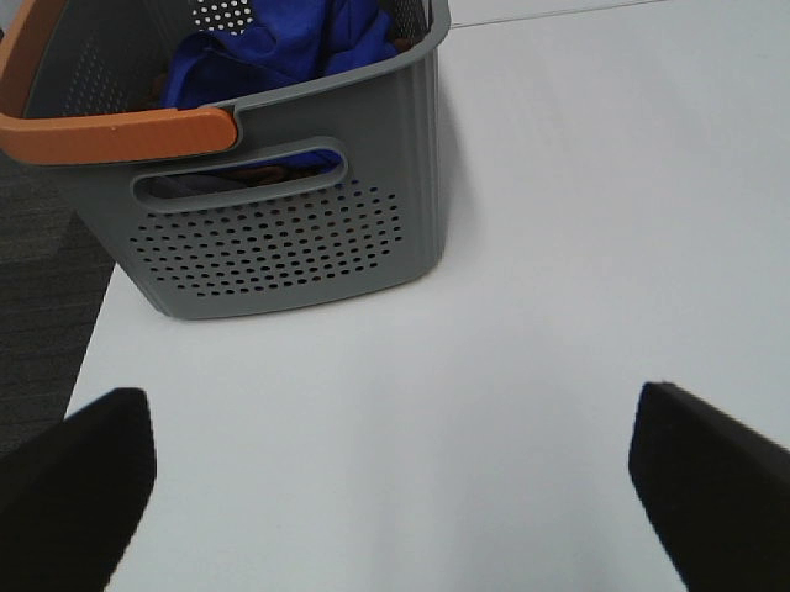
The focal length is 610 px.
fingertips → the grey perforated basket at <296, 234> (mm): 280
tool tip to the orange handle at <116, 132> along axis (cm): 21
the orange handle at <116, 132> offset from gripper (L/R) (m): left: 0.13
